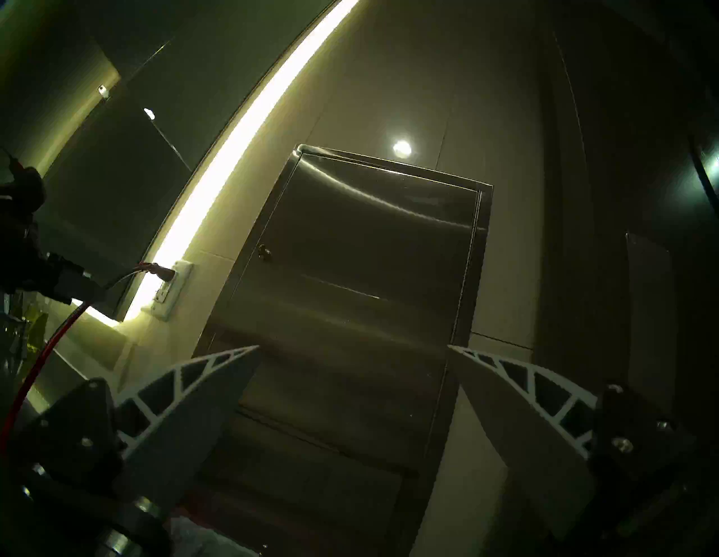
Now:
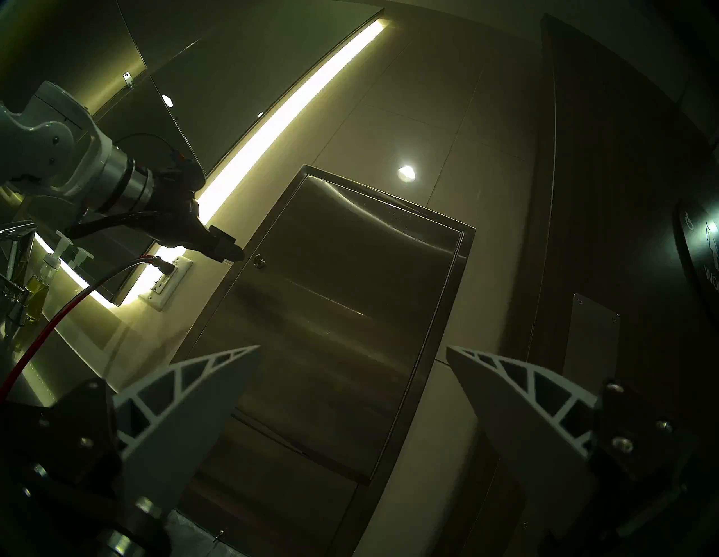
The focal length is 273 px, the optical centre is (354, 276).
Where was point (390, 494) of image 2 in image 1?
[442, 485]
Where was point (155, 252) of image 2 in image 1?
[152, 258]
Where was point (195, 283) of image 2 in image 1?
[198, 287]
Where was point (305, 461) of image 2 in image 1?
[345, 462]
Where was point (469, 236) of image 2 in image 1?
[487, 194]
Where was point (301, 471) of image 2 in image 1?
[341, 473]
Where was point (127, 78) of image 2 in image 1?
[103, 91]
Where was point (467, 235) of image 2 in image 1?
[485, 193]
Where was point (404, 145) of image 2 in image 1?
[400, 110]
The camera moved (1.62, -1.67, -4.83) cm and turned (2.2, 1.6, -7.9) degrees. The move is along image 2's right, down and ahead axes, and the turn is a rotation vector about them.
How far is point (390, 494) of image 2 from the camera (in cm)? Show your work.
In image 1: (442, 485)
Lens distortion: too large to triangulate
Depth by eye ≈ 40.3 cm
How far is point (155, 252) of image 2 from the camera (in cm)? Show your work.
In image 1: (152, 258)
Lens distortion: too large to triangulate
Depth by eye ≈ 53.2 cm
